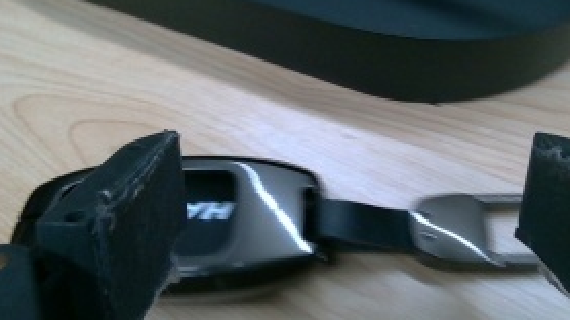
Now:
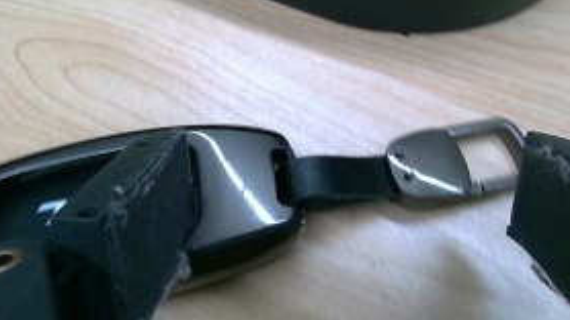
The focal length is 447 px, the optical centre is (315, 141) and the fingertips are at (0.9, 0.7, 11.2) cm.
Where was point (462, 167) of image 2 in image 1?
[487, 235]
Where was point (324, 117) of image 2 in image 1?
[353, 191]
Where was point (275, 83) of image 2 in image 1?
[307, 157]
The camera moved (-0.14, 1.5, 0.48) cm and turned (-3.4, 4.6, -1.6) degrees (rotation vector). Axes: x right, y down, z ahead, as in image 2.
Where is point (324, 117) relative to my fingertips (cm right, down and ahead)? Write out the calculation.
Same point in image 1: (353, 191)
Lens distortion: small
Corrected for the turn = (353, 191) rotated by (3.4, -4.6, 1.6) degrees = (316, 165)
Shift in y = 165 − 117 = 48 px
Pixels from centre = 165 − 141 = 24 px
Depth = (focal length × move down − pixels from centre × move ahead) / shift = (447 × 1.5 − 24 × 0.48) / 48 = (670.5 − 11.52) / 48 = 658.98 / 48 = 13.7 cm
Right of the camera = (x − centre x) × depth / focal length = (324 − 315) × 13.7 / 447 = 0.3 cm
Down from the camera = (y − centre y) × depth / focal length = (117 − 141) × 13.7 / 447 = -0.7 cm
Offset = (right, down, depth) − fingertips = (0.3, -0.7, 13.7) − (0.9, 0.7, 11.2) = (-0.6, -1.4, 2.5) cm
If I closed now, would that point be between the fingertips? no
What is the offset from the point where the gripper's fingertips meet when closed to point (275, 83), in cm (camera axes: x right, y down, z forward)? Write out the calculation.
Same point in image 1: (307, 157)
Lens distortion: small
Corrected for the turn = (307, 157) rotated by (3.4, -4.6, 1.6) degrees = (271, 130)
Shift in y = 130 − 83 = 47 px
Pixels from centre = 130 − 141 = -11 px
Depth = (focal length × move down − pixels from centre × move ahead) / shift = (447 × 1.5 − (-11) × 0.48) / 47 = (670.5 − (-5.28)) / 47 = 675.78 / 47 = 14.4 cm
Right of the camera = (x − centre x) × depth / focal length = (275 − 315) × 14.4 / 447 = -1.3 cm
Down from the camera = (y − centre y) × depth / focal length = (83 − 141) × 14.4 / 447 = -1.9 cm
Offset = (right, down, depth) − fingertips = (-1.3, -1.9, 14.4) − (0.9, 0.7, 11.2) = (-2.2, -2.6, 3.2) cm
If I closed now, would that point be between the fingertips? no
